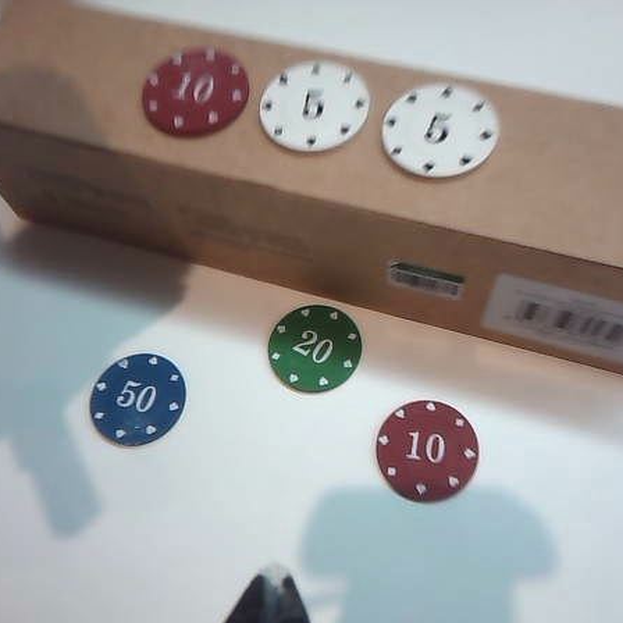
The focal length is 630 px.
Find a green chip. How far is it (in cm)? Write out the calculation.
Location: (316, 340)
Opposite edges: (269, 348), (360, 348)
Span in the image = 360 − 269 = 91 px
Physical span ≈ 3.8 cm
Depth = focal length × physical span ÷ span in the image = 630 × 3.8 ÷ 91 = 26.3 cm
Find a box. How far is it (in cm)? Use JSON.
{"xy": [600, 244], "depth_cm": 19.3}
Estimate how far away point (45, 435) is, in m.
0.25
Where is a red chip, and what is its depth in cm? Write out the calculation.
Location: (427, 444)
Opposite edges: (391, 486), (462, 415)
Span in the image = √((462 − 391)² + (486 − 415)²) = 100 px
Physical span ≈ 3.8 cm
Depth = focal length × physical span ÷ span in the image = 630 × 3.8 ÷ 100 = 23.9 cm
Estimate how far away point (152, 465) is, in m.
0.24
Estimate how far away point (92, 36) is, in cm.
24.7
